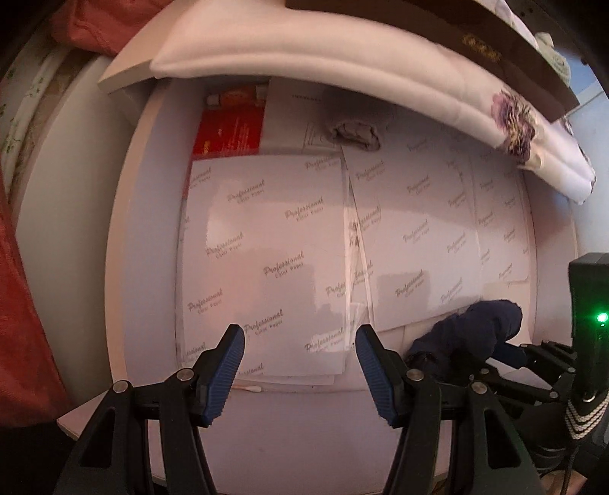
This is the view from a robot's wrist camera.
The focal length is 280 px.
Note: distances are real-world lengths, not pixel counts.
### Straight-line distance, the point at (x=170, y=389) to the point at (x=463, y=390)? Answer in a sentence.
A straight line from the point at (x=170, y=389) to the point at (x=463, y=390) would be 8.9 cm long.

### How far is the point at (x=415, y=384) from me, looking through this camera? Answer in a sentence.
The point at (x=415, y=384) lies at roughly 6.9 cm from the camera.

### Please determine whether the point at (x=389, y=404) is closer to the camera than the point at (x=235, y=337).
Yes.

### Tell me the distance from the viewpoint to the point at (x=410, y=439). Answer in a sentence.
The camera depth at the point at (x=410, y=439) is 5.0 cm.

